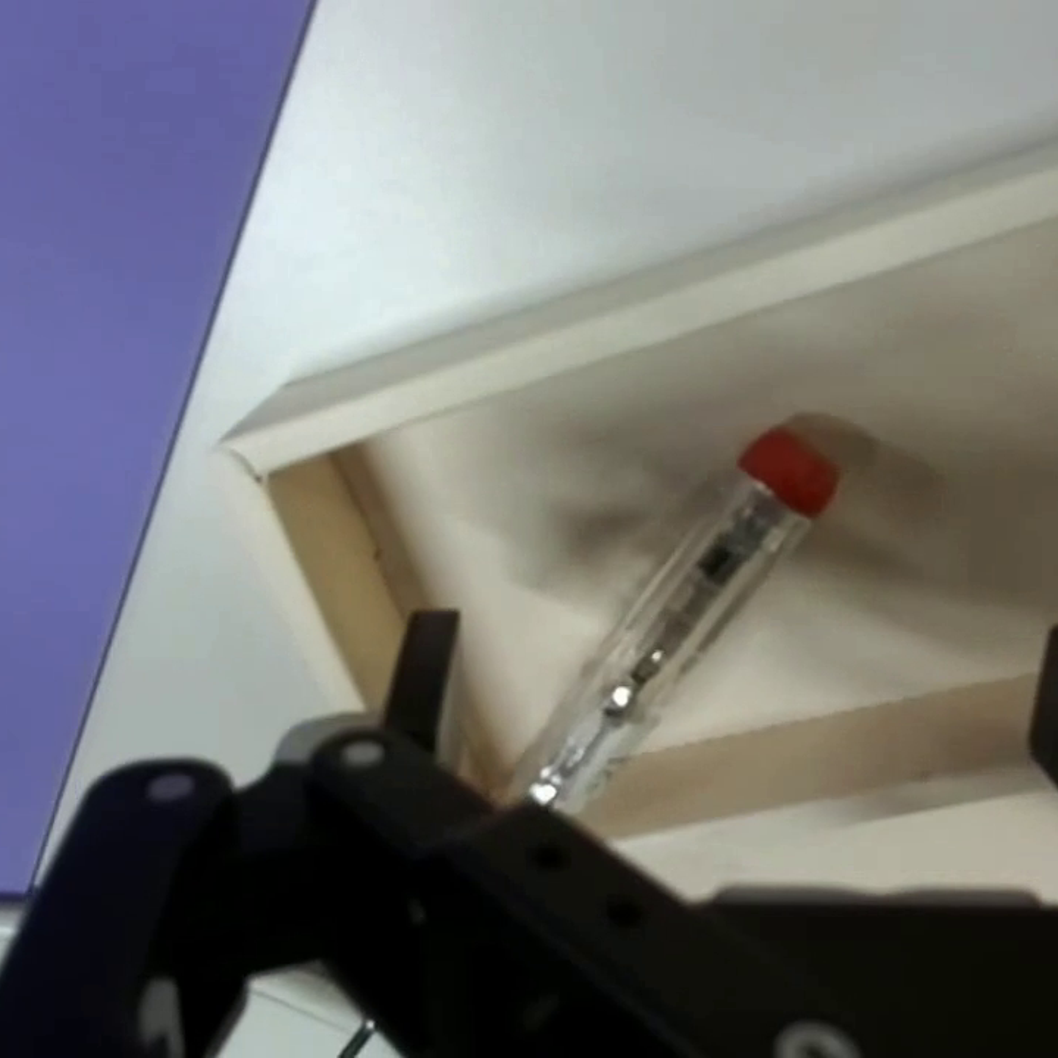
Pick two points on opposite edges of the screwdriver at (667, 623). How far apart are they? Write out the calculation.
Real size ≈ 1.6 cm
Endpoints: (632, 596), (704, 652)
Apparent size = √((704 − 632)² + (652 − 596)²) = 91 px
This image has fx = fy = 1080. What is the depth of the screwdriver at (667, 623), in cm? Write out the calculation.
Distance = focal length × real size / apparent size = 1080 × 1.6 / 91 = 19.0 cm
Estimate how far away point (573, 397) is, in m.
0.172
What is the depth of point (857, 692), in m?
0.191
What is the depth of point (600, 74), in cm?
15.4
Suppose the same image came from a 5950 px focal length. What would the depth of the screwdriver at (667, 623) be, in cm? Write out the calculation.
Distance = focal length × real size / apparent size = 5950 × 1.6 / 91 = 104.6 cm
